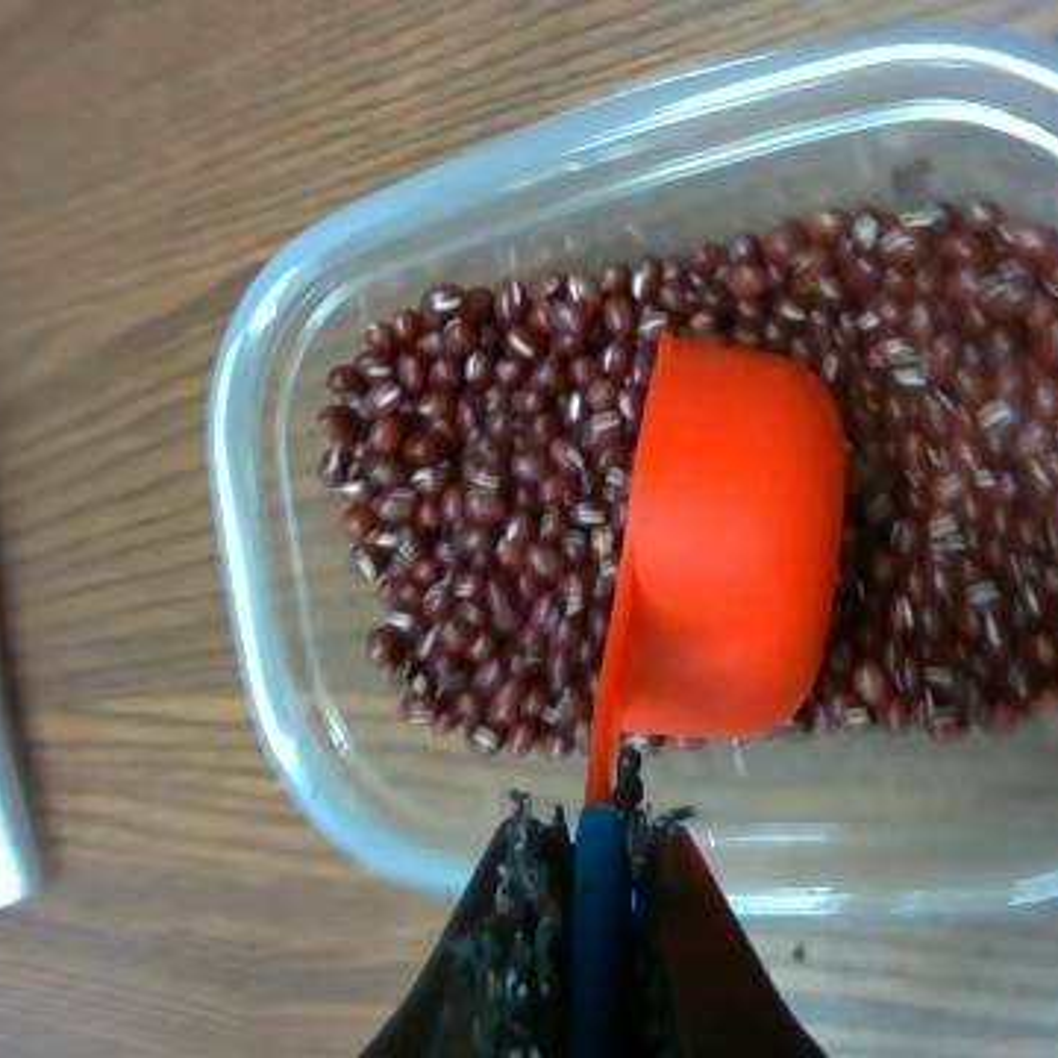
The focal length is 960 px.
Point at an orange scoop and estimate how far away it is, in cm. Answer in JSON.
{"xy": [733, 512], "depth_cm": 13.3}
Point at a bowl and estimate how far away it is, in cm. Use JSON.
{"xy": [856, 824], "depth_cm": 20.3}
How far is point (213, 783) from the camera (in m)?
0.28
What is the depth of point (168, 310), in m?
0.27
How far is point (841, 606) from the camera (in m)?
0.17
